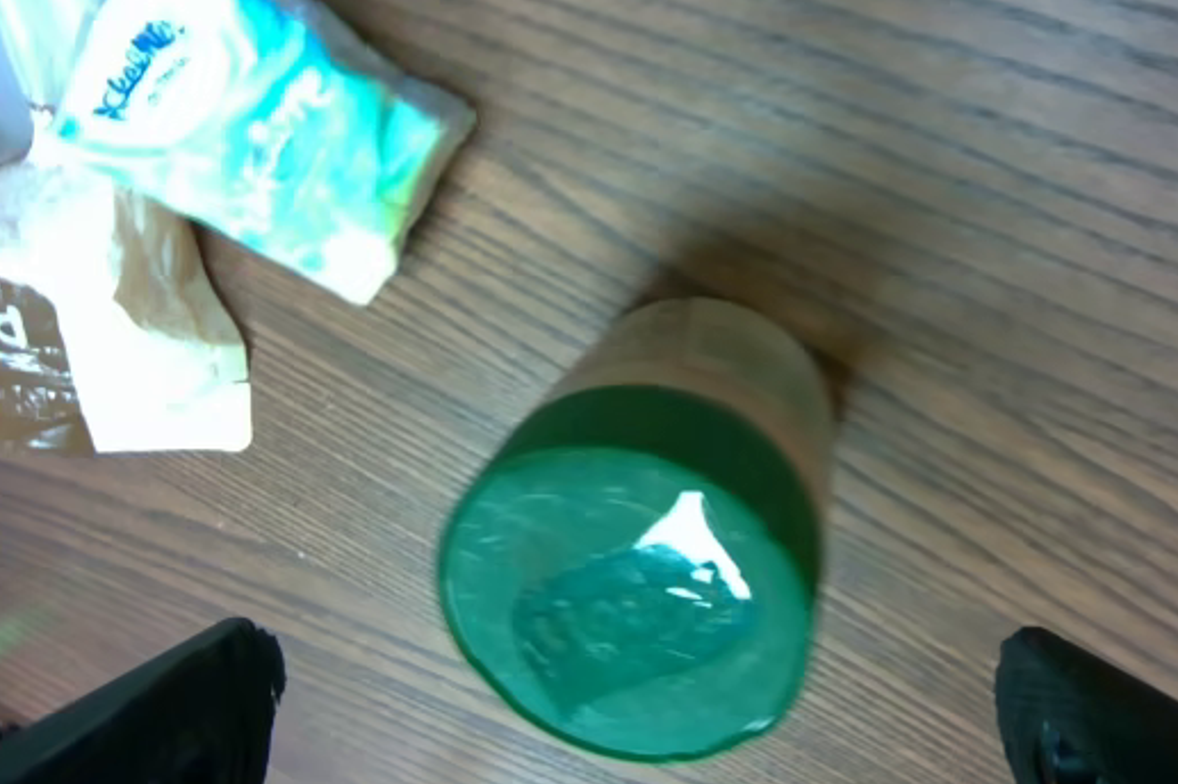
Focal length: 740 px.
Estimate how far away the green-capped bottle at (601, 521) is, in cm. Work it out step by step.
True size ~ 5.9 cm
Edge pixels: (460, 506), (820, 546)
Apparent size = sqrt((820 - 460)**2 + (546 - 506)**2) = 362 px
Depth = focal length * true size / apparent size = 740 * 5.9 / 362 = 12.1 cm
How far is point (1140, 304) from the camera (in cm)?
16.1
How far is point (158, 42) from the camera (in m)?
0.149
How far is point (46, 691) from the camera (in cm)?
33.6
